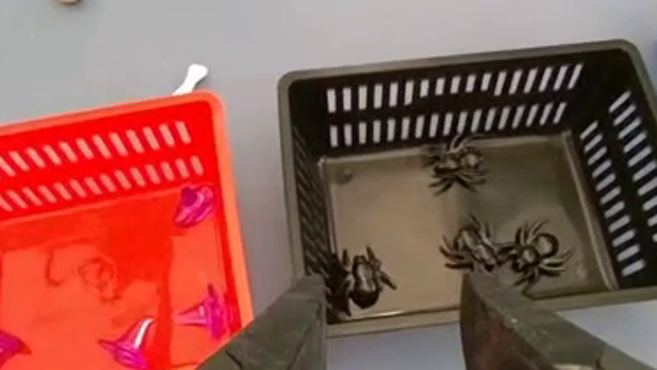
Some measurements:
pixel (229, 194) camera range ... 21.6 centimeters
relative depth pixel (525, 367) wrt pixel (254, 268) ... -19.0 centimeters
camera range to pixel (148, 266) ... 26.3 centimeters
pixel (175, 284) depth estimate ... 25.8 centimeters
